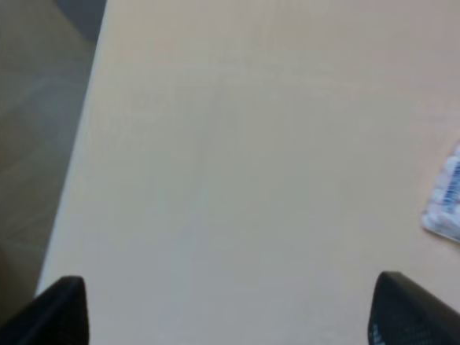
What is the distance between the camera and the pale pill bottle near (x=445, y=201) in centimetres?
30.0 cm.
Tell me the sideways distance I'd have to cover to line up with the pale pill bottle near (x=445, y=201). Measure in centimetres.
Probably 14.3 cm right.
